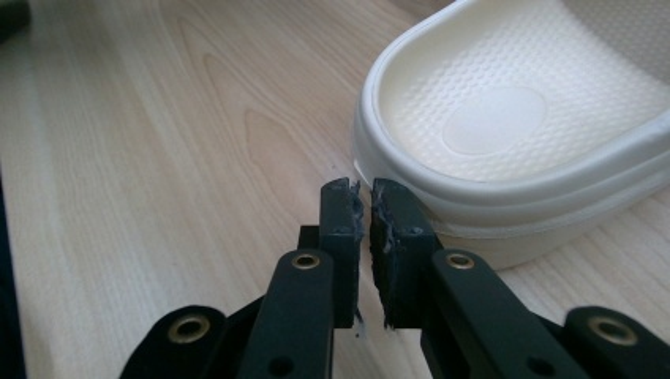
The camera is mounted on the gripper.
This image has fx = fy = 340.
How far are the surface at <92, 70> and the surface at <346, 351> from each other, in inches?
9.0 in.

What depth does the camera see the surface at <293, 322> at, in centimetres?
5.5 cm.

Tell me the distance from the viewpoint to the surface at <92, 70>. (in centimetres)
21.8 cm.

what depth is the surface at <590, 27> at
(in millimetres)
173 mm.

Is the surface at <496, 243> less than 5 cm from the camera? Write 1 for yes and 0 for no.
0

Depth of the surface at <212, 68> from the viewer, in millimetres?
205 mm.

